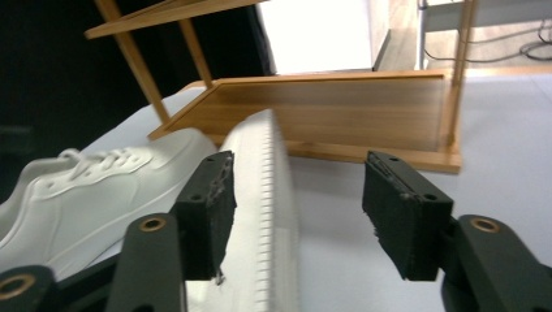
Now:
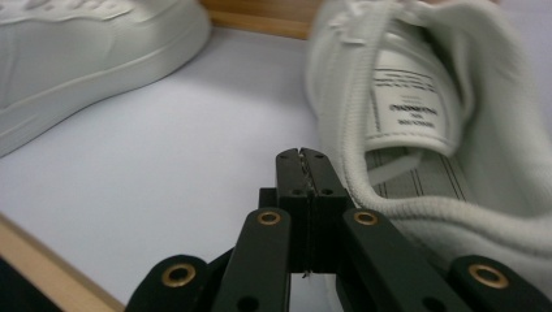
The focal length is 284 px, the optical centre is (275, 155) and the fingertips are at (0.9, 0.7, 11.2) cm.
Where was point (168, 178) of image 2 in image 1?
out of view
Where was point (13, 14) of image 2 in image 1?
[61, 187]
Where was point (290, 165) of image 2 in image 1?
out of view
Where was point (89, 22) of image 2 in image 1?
[118, 177]
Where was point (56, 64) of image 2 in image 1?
[91, 216]
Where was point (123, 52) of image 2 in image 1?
[145, 194]
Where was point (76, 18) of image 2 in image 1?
[108, 177]
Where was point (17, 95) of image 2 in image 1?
[59, 248]
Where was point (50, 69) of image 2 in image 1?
[86, 221]
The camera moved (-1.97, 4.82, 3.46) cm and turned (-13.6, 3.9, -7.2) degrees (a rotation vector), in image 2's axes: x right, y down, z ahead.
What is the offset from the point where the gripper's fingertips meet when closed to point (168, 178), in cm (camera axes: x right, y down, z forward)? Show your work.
Match in image 1: out of view, so can't triangulate
Estimated depth ≈ 21.3 cm
Right of the camera = (x − centre x) × depth ÷ focal length = (168 − 275) × 21.3 ÷ 284 = -8.0 cm
Down from the camera = (y − centre y) × depth ÷ focal length = (178 − 155) × 21.3 ÷ 284 = 1.7 cm
From the fingertips = (right, down, depth) − fingertips = (-8.0, 1.7, 21.3) − (0.9, 0.7, 11.2) = (-8.9, 1.0, 10.1) cm
Is that point where the fingertips would close? no
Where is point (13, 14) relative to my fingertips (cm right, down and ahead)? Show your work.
Match in image 1: (61, 187)
Lens distortion: small
Without the rotation = (61, 187) rotated by (13.6, -3.9, 7.2) degrees = (28, 89)
Disparity in y = 89 − 14 = 75 px
Pixels from centre = 89 − 155 = -66 px
Depth = (focal length × move down − pixels from centre × move ahead) ÷ disparity = (284 × 4.82 − (-66) × 3.46) ÷ 75 = (1368.88 − (-228.36)) ÷ 75 = 1597.24 ÷ 75 = 21.3 cm
Right of the camera = (x − centre x) × depth ÷ focal length = (13 − 275) × 21.3 ÷ 284 = -19.7 cm
Down from the camera = (y − centre y) × depth ÷ focal length = (14 − 155) × 21.3 ÷ 284 = -10.6 cm
From the fingertips = (right, down, depth) − fingertips = (-19.7, -10.6, 21.3) − (0.9, 0.7, 11.2) = (-20.6, -11.3, 10.1) cm
Is that point where the fingertips would close? no
